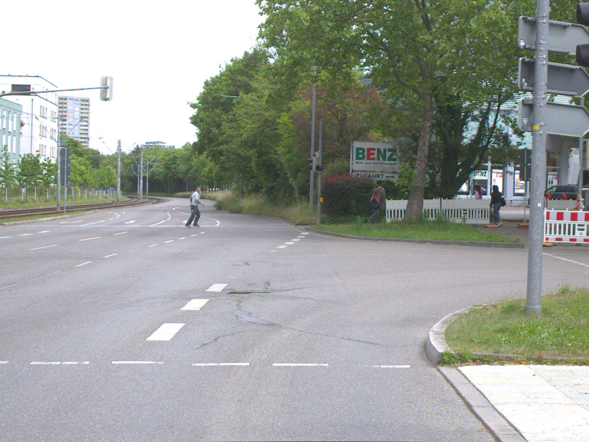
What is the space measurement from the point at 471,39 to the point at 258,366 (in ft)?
98.4

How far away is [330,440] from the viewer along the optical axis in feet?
26.0

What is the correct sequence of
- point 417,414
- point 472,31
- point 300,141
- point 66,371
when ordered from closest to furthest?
point 417,414
point 66,371
point 472,31
point 300,141

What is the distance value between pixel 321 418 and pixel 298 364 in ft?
8.63

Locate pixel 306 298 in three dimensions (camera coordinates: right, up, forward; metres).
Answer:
(0.16, -1.09, 17.84)

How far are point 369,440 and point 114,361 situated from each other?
13.0 feet

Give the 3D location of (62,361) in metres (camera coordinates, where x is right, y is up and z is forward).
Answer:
(-2.07, -1.25, 11.30)

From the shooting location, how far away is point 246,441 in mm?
7912

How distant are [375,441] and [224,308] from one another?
8228 mm

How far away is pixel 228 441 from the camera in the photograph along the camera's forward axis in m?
7.87

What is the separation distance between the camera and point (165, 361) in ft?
36.8

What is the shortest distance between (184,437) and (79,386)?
2159mm

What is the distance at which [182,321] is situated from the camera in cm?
1464

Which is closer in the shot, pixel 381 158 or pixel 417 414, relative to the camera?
pixel 417 414

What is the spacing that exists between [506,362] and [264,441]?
12.4 feet

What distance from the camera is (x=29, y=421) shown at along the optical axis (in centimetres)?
851

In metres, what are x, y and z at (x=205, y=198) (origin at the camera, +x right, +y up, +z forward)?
(-3.65, 0.90, 51.88)

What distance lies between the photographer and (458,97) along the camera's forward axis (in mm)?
50444

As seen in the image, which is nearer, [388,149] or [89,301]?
[89,301]

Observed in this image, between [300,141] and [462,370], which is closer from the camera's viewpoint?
[462,370]

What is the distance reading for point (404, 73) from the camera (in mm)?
50064

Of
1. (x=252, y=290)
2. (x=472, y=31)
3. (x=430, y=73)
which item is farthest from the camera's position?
(x=430, y=73)

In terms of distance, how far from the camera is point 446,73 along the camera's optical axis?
4384 cm
